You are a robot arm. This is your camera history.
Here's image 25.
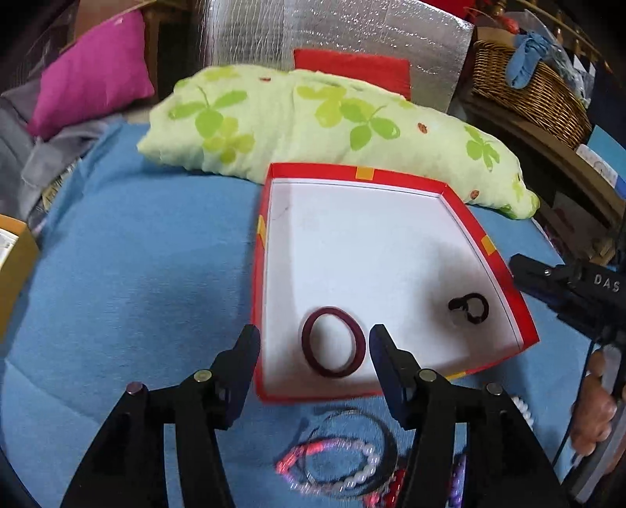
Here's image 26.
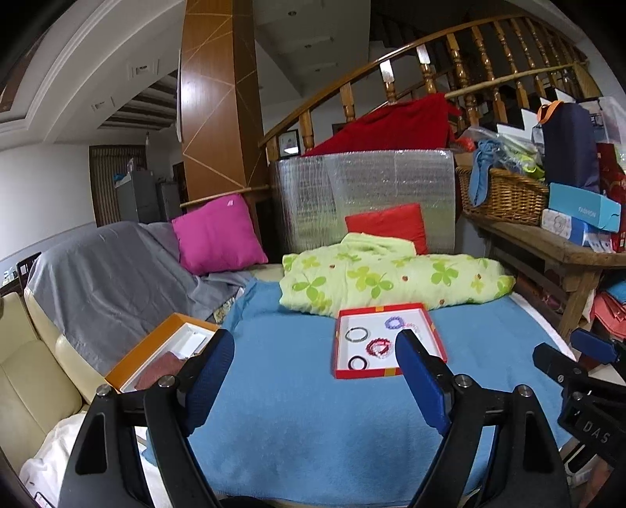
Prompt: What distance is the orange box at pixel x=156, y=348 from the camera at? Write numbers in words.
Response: five hundred eighty-two millimetres

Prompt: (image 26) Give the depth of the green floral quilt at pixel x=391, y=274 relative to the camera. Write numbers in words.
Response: seven hundred forty-five millimetres

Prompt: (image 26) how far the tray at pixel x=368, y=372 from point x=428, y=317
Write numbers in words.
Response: two hundred sixty-eight millimetres

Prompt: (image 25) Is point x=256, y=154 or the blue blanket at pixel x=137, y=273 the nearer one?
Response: the blue blanket at pixel x=137, y=273

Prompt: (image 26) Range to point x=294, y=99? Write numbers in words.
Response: three thousand nine hundred thirty-three millimetres

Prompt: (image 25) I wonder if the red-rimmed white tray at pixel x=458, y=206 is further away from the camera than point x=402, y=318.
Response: yep

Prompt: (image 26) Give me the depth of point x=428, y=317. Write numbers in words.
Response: six hundred thirty millimetres

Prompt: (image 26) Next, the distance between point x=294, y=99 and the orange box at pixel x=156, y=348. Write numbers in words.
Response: four thousand nine hundred thirty millimetres

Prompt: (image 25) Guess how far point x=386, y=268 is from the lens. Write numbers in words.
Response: two hundred twenty millimetres

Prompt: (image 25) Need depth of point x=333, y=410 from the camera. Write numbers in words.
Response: one hundred thirty-nine millimetres

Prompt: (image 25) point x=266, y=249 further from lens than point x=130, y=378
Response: yep

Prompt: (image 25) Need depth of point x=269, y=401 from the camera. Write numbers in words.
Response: one hundred sixteen millimetres

